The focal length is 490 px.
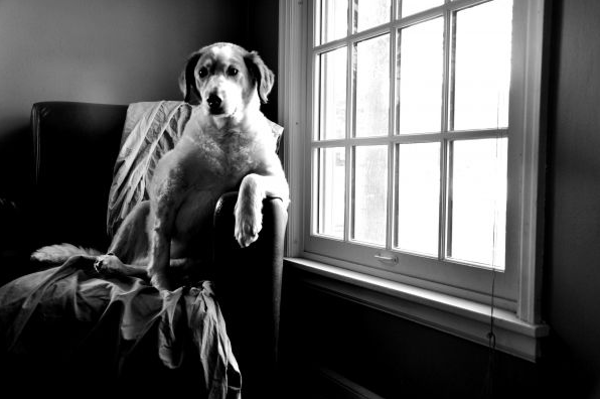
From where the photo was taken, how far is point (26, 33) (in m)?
2.34

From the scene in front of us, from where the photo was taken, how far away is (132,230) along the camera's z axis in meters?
1.81

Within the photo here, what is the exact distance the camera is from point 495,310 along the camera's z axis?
139 centimetres

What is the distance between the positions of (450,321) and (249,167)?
2.67 ft

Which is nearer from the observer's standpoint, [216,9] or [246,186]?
[246,186]

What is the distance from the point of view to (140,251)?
1.80 metres

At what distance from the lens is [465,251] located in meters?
1.58

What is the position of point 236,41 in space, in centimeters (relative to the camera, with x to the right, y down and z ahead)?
(-37, -92, 287)

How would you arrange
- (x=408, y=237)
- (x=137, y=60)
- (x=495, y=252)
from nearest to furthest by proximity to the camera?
(x=495, y=252) → (x=408, y=237) → (x=137, y=60)

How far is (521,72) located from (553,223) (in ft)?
1.32

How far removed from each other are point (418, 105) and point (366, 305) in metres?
0.76

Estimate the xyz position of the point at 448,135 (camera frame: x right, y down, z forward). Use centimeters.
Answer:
(48, -21, 160)

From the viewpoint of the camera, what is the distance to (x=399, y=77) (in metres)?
1.80

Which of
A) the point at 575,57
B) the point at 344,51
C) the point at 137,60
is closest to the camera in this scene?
the point at 575,57

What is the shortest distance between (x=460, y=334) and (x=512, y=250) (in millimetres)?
298

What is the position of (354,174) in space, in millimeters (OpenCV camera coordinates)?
(226, -101, 2029)

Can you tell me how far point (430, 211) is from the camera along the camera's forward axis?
5.61 ft

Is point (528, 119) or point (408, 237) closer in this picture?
point (528, 119)

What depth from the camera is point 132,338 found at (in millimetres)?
1278

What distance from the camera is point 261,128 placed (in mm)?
1778

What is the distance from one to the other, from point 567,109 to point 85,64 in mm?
2200

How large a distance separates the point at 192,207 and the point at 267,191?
0.28 metres
